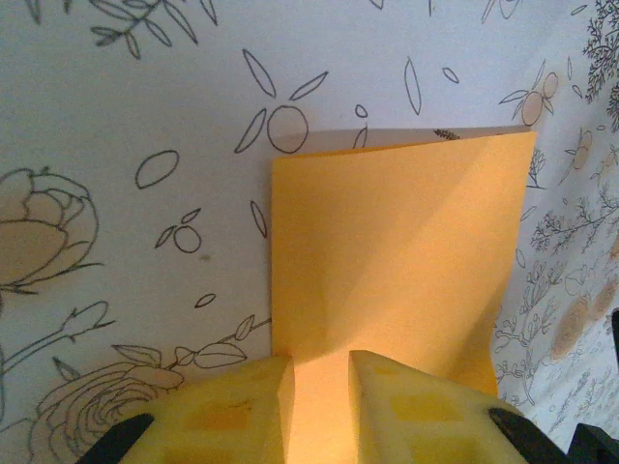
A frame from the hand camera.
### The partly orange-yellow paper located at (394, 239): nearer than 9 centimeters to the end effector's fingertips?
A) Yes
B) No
A

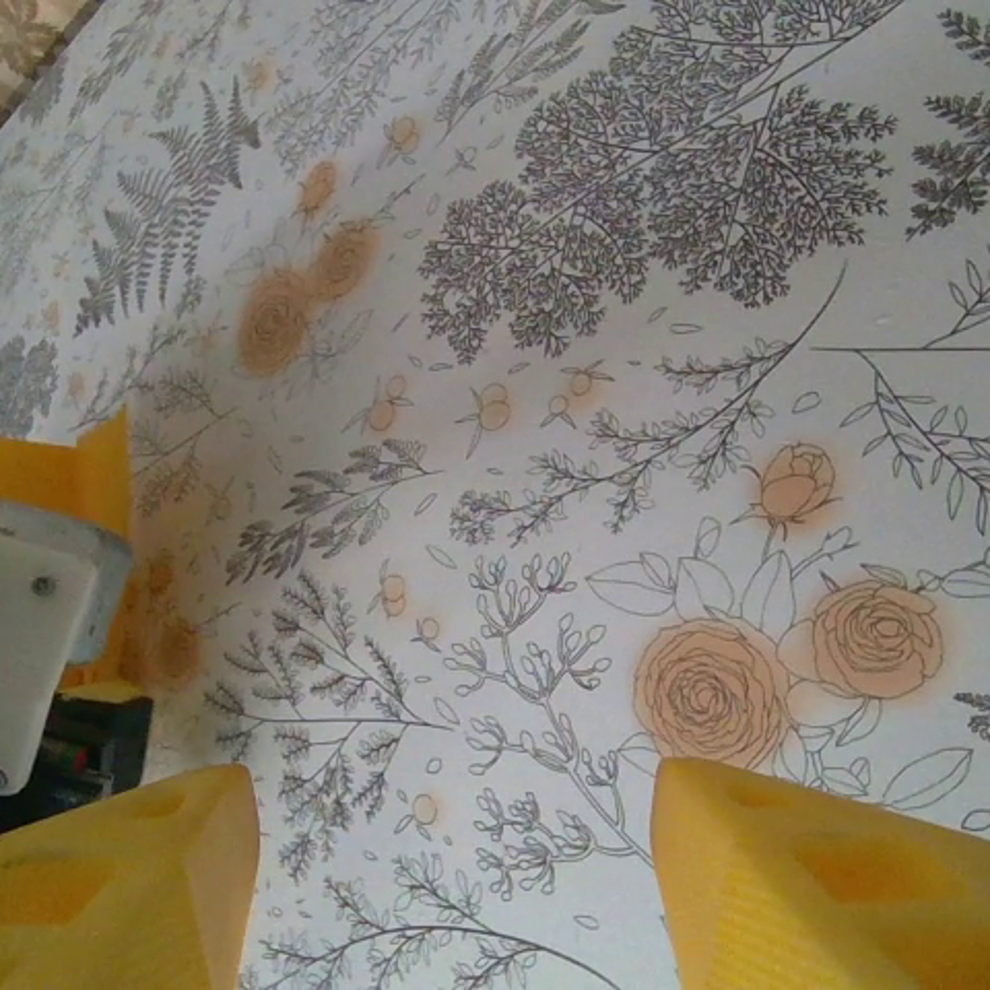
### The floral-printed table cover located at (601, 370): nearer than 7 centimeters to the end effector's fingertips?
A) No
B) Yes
A

